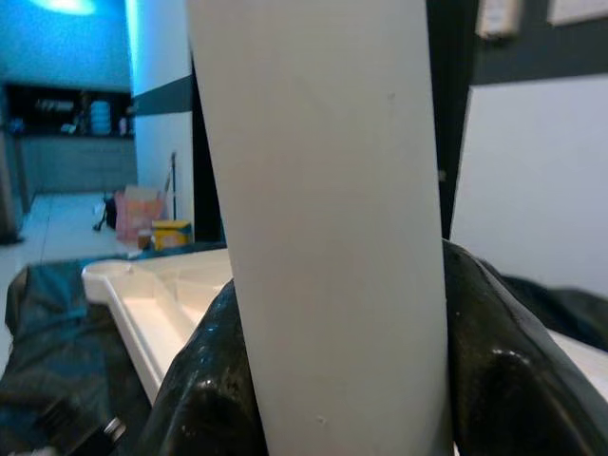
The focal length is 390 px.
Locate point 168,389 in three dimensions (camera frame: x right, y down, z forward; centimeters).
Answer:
(-2.1, 2.5, 5.8)

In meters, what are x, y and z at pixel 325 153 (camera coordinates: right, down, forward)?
(0.003, -0.010, 0.055)

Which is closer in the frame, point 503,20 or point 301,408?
point 301,408

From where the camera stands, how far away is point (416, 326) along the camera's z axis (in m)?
0.059

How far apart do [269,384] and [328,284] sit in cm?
1.9

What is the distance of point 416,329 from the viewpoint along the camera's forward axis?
0.059 meters

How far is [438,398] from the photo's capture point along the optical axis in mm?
61

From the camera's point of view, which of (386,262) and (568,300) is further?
(568,300)

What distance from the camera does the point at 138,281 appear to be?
1.437ft

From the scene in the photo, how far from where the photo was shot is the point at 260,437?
0.199ft

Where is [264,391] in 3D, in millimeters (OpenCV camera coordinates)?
(-6, 27, 61)

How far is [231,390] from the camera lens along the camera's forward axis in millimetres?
57

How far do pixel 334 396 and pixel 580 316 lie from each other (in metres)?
0.635

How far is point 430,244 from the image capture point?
6.1cm

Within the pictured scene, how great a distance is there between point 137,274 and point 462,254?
1.444ft

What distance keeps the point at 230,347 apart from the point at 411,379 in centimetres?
2.9

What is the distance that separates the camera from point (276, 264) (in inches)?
2.24

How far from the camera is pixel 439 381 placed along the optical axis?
2.39 inches

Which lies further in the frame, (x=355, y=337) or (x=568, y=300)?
(x=568, y=300)
